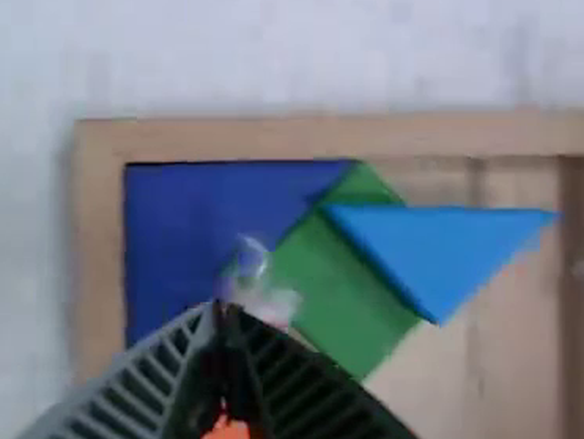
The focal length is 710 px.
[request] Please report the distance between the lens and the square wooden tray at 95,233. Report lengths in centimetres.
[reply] Roughly 14.7 centimetres.
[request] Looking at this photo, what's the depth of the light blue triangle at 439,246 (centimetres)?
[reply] Roughly 15.1 centimetres.
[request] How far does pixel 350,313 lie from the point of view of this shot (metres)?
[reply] Roughly 0.153 metres.
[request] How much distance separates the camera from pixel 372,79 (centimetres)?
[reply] Roughly 16.2 centimetres.
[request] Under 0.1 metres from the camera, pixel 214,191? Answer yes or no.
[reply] No.
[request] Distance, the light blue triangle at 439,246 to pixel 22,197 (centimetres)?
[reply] Roughly 9.1 centimetres.
